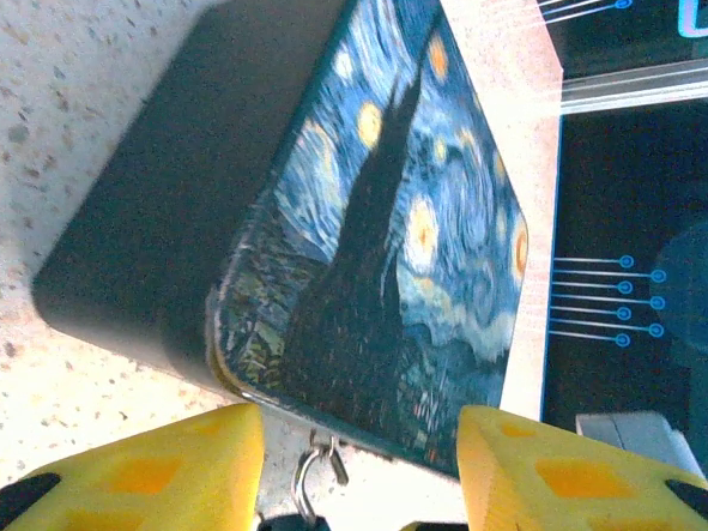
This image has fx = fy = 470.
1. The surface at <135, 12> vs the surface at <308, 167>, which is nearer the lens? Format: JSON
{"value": "surface at <308, 167>"}
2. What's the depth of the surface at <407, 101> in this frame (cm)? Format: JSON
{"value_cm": 12.6}
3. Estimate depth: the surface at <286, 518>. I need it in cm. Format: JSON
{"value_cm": 15.8}
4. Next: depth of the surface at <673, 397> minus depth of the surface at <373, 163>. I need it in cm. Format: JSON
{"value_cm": 49.1}
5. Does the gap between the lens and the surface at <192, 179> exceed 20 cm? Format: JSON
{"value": false}
